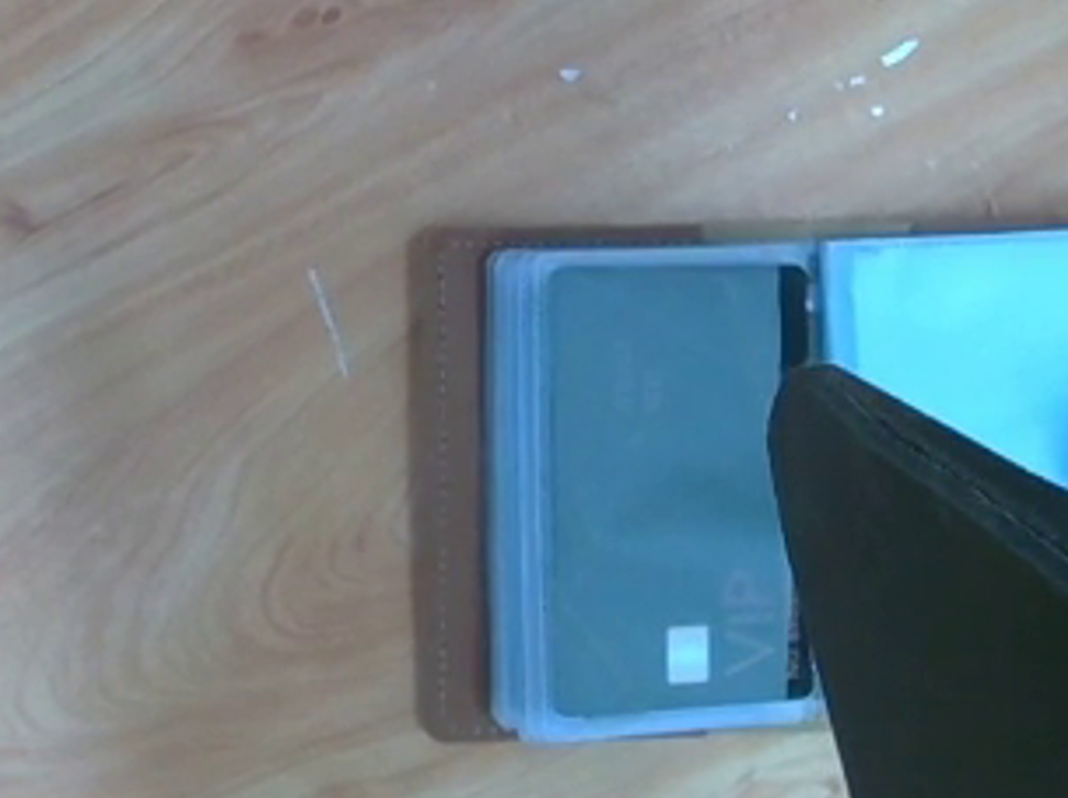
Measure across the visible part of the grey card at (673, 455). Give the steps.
Physical size ~ 8.5 cm
Edges: (672, 266), (675, 707)
Size in pixels = sqrt((675 - 672)**2 + (707 - 266)**2) = 441 px
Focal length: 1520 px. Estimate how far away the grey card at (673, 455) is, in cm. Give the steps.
Distance = focal length * physical size / size in pixels = 1520 * 8.5 / 441 = 29.3 cm
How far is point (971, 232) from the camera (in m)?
0.303
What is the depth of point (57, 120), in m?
0.308
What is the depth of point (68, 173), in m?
0.308
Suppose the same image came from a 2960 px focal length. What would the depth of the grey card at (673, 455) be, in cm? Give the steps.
Distance = focal length * physical size / size in pixels = 2960 * 8.5 / 441 = 57.1 cm
